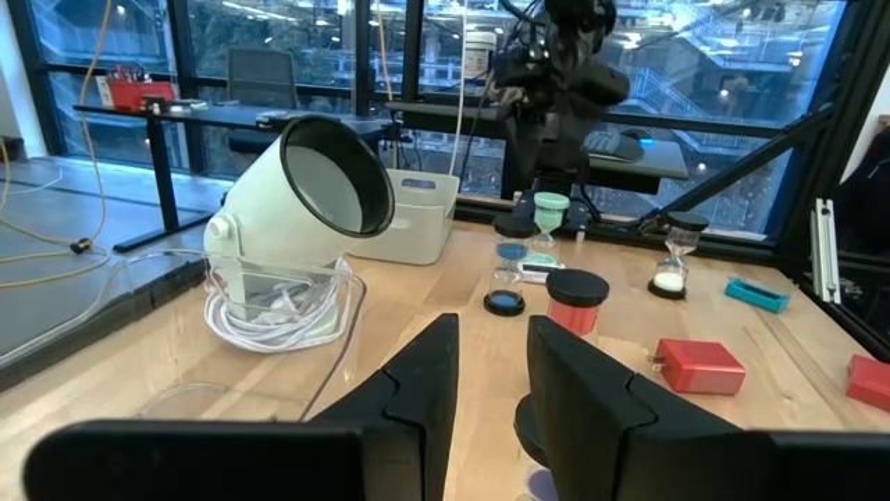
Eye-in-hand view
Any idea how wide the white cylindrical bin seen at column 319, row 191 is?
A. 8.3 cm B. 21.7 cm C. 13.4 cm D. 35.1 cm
C. 13.4 cm
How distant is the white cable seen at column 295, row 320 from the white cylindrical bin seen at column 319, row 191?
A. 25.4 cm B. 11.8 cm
B. 11.8 cm
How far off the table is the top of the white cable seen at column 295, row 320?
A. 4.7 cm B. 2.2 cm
A. 4.7 cm
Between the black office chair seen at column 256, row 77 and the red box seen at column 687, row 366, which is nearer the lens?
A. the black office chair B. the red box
B. the red box
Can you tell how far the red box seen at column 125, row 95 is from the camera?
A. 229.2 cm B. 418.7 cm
A. 229.2 cm
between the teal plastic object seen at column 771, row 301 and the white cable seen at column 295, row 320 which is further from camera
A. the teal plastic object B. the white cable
A. the teal plastic object
